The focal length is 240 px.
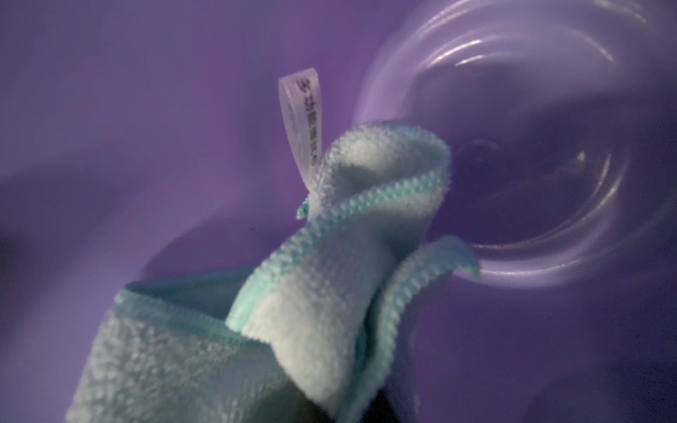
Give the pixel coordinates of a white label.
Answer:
(302,117)

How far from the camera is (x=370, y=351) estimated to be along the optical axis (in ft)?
0.214

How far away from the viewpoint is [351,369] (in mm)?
62

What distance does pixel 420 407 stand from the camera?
0.444 ft

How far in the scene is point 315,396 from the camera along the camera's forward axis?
2.27 inches

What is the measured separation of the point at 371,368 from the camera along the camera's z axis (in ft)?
0.204

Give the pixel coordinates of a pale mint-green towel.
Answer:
(330, 264)

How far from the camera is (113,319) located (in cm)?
5.9
